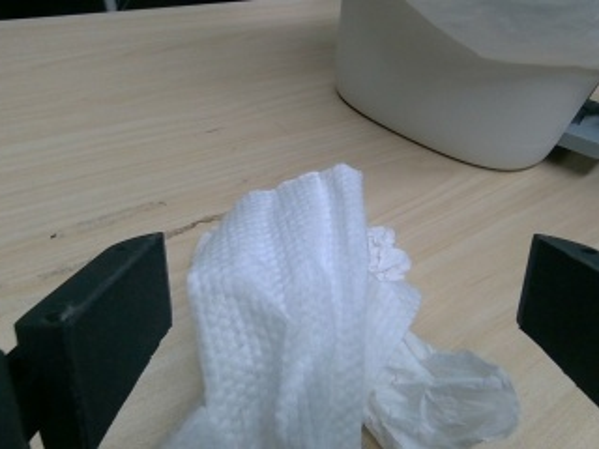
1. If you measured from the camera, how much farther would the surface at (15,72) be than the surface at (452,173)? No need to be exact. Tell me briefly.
5 cm behind.
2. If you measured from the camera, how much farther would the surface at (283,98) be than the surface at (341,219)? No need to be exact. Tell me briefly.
17 cm behind.
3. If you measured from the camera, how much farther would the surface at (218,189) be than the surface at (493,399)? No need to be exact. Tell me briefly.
11 cm behind.
